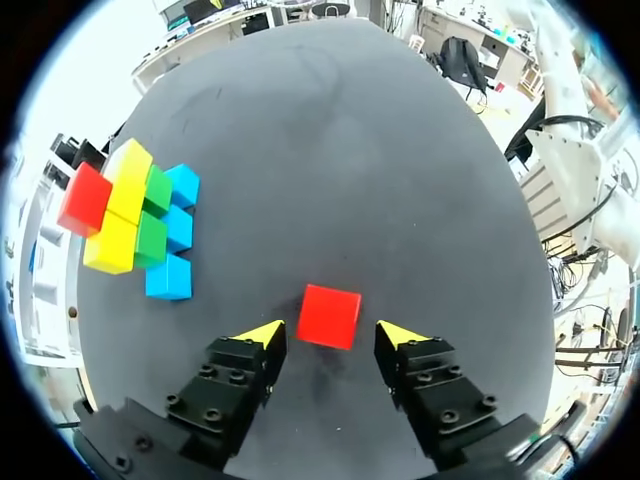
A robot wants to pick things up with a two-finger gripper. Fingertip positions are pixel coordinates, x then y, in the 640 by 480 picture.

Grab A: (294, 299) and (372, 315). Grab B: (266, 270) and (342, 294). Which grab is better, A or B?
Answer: A

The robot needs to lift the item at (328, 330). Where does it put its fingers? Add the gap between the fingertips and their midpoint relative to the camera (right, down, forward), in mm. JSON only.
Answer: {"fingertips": [[291, 306], [372, 323]], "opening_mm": 53, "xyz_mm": [1, 45, 127]}

